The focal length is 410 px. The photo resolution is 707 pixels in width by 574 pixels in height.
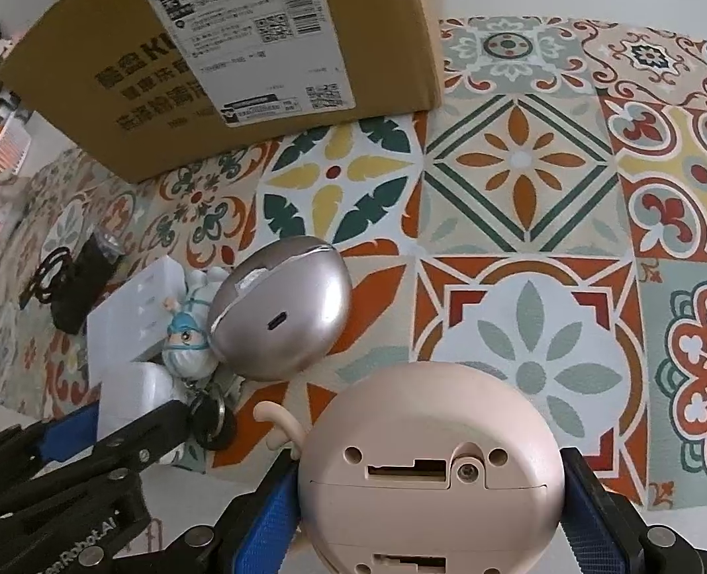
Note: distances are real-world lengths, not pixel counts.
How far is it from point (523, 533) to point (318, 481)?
0.168ft

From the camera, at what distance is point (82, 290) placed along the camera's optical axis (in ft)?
0.762

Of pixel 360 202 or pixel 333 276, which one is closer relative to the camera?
pixel 333 276

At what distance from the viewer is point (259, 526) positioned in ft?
0.250

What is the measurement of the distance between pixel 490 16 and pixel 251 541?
1.017 feet

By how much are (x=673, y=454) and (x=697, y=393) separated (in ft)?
0.085

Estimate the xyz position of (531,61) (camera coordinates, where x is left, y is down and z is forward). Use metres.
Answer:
(-0.096, -0.138, 0.198)

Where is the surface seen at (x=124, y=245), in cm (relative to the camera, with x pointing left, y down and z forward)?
(16.1, -3.4, 25.3)

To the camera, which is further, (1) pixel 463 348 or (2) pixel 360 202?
(2) pixel 360 202

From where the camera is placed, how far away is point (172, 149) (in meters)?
0.237

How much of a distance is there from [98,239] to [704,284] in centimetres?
33.2

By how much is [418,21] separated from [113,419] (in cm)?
22.0

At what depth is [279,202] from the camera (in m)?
0.210

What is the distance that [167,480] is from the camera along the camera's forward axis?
17.2 cm

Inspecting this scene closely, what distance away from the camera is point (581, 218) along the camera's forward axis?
0.497 ft

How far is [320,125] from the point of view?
0.713 feet

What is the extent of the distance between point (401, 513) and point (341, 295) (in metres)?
0.086

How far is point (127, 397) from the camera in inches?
6.42

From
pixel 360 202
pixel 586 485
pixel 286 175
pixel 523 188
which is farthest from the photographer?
pixel 286 175

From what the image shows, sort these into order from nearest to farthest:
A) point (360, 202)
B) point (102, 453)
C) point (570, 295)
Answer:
1. point (102, 453)
2. point (570, 295)
3. point (360, 202)

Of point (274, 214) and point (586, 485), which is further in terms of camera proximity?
point (274, 214)

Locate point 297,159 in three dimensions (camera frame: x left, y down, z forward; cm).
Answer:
(3.3, -7.1, 21.9)

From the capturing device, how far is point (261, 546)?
0.245ft
